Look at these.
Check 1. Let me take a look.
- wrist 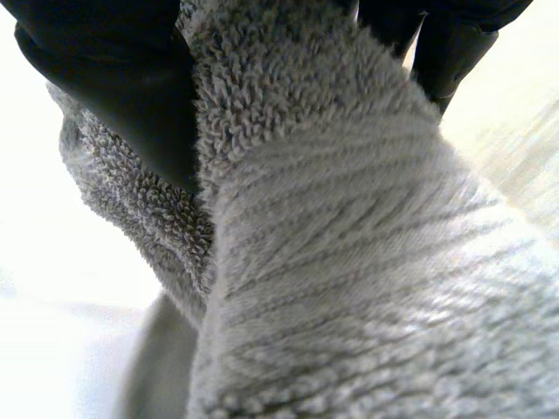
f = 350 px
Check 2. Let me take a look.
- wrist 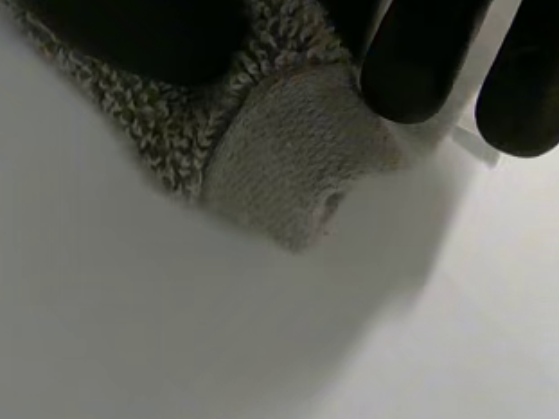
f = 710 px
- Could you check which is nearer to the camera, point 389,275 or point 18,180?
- Point 18,180, it seems.
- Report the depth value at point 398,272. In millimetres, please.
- Somewhere near 141 mm.
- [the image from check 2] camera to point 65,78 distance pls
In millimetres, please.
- 119 mm, roughly.
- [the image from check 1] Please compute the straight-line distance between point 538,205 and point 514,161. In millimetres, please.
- 80 mm or so.
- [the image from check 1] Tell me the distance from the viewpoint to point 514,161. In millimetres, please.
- 558 mm.
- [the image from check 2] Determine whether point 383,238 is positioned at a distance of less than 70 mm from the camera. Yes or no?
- No
